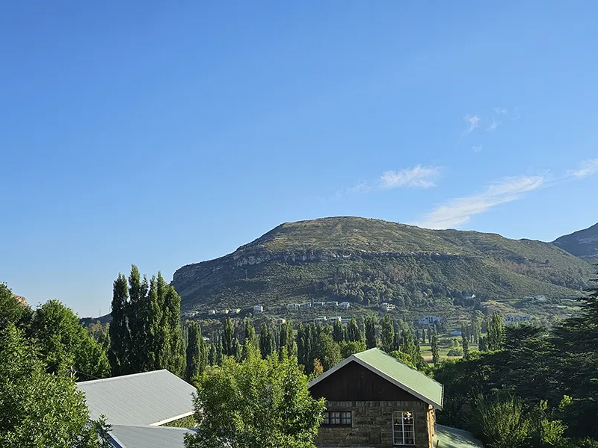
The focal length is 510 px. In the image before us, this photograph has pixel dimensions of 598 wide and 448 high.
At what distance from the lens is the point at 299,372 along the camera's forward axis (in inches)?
503

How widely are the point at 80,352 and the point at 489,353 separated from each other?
3956 centimetres

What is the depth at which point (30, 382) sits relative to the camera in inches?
438

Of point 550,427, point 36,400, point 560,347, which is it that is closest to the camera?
point 36,400

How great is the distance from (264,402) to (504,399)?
1296 inches

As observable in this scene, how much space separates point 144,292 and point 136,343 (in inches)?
182

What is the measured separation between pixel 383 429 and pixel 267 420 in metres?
14.1

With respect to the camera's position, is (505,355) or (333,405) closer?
(333,405)

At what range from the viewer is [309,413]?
1244 centimetres

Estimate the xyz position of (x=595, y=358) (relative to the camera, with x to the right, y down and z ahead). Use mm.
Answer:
(20889, 9499, 34804)

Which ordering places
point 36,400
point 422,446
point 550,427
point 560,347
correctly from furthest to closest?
1. point 560,347
2. point 550,427
3. point 422,446
4. point 36,400

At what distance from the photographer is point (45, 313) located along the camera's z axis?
157 feet

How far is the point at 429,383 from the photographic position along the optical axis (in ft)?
98.5

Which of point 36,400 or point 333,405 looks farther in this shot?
point 333,405

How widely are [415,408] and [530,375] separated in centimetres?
2470

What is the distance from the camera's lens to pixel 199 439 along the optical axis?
38.9ft

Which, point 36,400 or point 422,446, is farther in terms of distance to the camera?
point 422,446

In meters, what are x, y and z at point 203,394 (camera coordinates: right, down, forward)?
(-2.20, 3.98, 12.18)

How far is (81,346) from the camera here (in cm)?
5042

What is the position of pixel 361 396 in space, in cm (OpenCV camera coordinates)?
(305, 832, 2467)

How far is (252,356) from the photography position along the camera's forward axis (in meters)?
12.1

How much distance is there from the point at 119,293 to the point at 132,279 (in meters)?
1.60

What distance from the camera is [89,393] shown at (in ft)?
94.2
